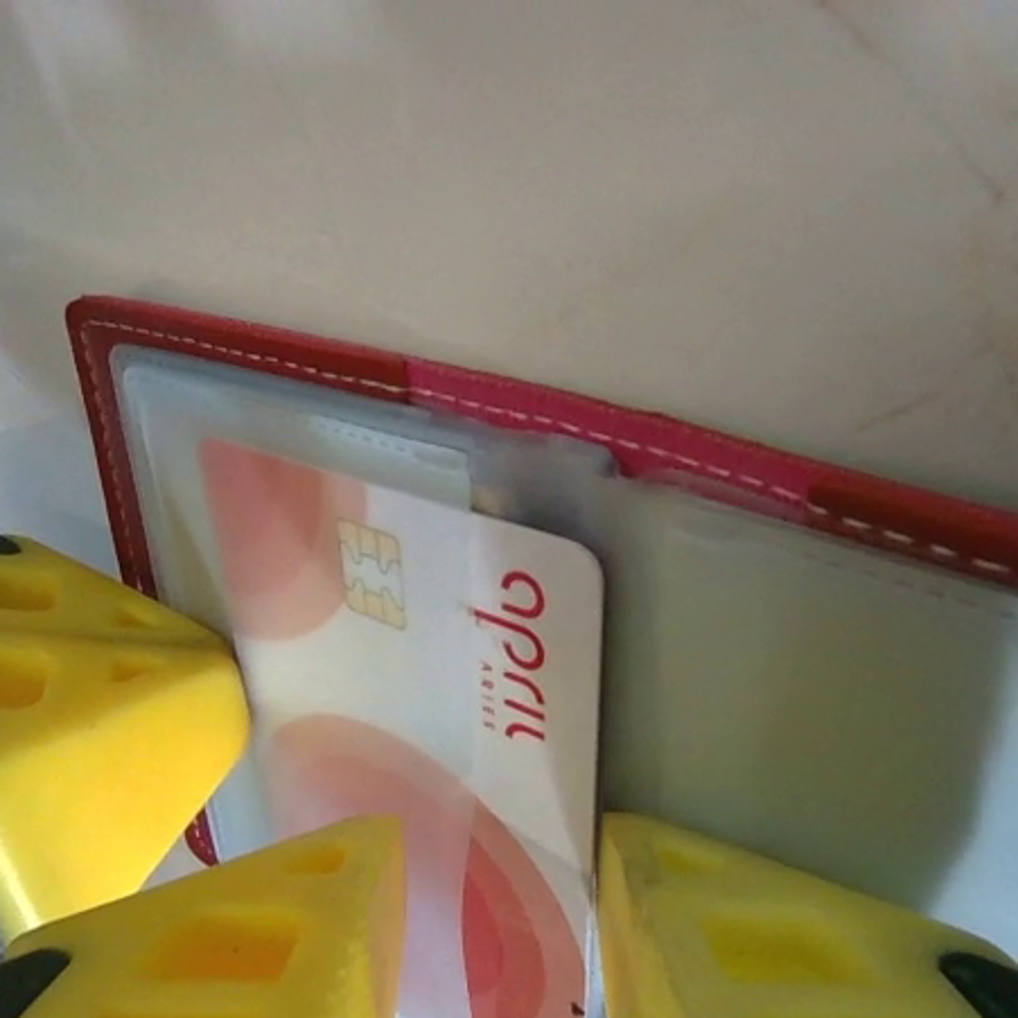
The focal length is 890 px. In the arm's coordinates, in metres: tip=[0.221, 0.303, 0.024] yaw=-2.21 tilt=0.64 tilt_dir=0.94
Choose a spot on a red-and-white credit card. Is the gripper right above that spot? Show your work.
Red-and-white credit card: pixel (450, 678)
Going straight down, the gripper lands at: (522, 838)
Error right in the image ~ -0.010 m
Error up in the image ~ 0.017 m
Image right, in the arm's axes = (cos(yaw), sin(yaw)) = (cos(-2.21), sin(-2.21)) = (-0.597, -0.803)
Image up, in the arm's axes = (-sin(yaw), cos(yaw)) = (0.803, -0.597)
Move = error right * image right + error up * image up = -0.010 * (-0.597, -0.803) + 0.017 * (0.803, -0.597) = (0.020, -0.002) m
Goal = tip + move = (0.221, 0.303) + (0.020, -0.002) = (0.241, 0.301) m
Distance to move = sqrt(0.020**2 + (-0.002)**2) = 0.02010 m
Lined up (within 0.02 m)? 0.02010 >= 0.02, so no
